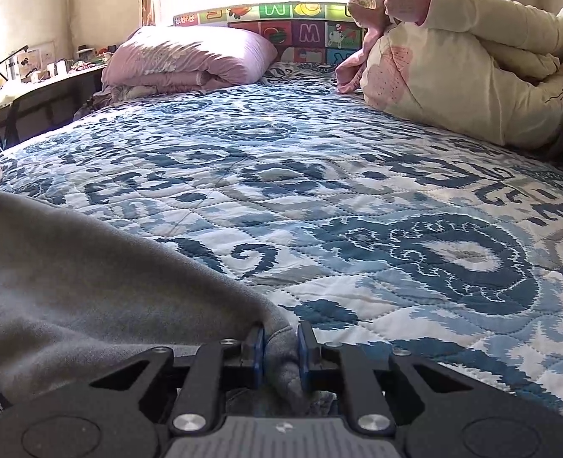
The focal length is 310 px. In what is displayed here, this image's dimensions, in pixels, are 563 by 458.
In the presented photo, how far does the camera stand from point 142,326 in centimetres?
14.6

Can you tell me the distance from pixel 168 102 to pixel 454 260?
963 millimetres

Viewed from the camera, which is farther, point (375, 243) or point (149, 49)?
point (149, 49)

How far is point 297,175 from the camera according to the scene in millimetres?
360

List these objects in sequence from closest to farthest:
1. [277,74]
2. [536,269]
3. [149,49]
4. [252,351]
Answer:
[252,351], [536,269], [149,49], [277,74]

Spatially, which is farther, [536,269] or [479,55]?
[479,55]

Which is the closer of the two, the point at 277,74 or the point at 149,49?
the point at 149,49

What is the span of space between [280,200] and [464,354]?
0.220m

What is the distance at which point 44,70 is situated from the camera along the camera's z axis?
4.296 ft

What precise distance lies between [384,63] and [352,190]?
0.507 m

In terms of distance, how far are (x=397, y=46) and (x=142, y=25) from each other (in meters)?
1.618

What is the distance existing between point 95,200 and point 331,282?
29.3cm

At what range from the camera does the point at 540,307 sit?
0.591ft

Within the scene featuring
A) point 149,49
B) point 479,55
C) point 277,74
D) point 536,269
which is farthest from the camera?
point 277,74

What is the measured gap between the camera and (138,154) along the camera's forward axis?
44.6 cm

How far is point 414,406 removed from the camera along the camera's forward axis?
0.060 metres

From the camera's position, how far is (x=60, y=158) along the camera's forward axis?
1.705 feet

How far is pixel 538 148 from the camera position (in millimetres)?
507

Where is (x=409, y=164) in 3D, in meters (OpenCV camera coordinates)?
(0.175, -0.090, 0.403)

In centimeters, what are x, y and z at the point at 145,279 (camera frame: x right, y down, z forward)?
(-7.6, 2.7, 16.2)

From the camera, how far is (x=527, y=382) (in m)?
0.129

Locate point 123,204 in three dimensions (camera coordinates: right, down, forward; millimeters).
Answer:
(-175, -30, 318)

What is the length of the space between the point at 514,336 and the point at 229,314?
188 mm
